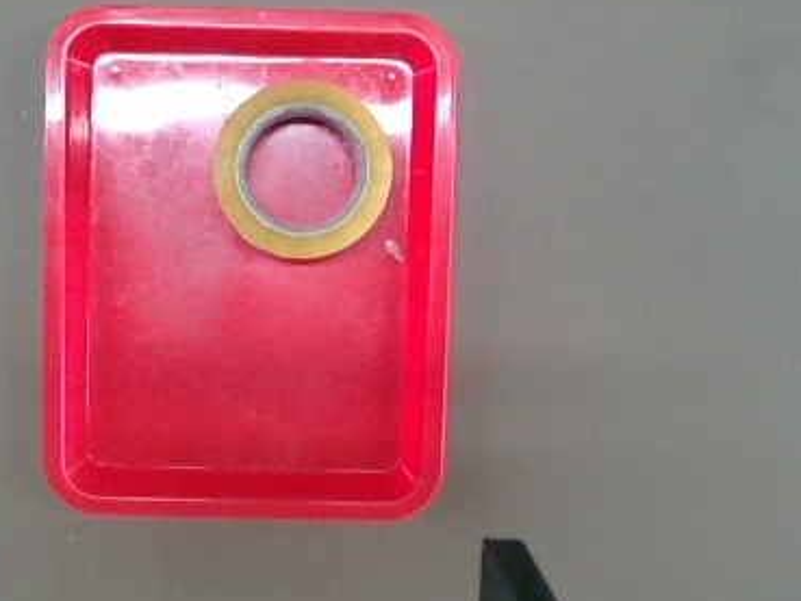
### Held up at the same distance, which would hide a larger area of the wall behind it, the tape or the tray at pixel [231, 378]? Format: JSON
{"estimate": "the tray"}

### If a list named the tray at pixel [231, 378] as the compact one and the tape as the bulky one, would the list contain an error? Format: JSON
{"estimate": "yes"}

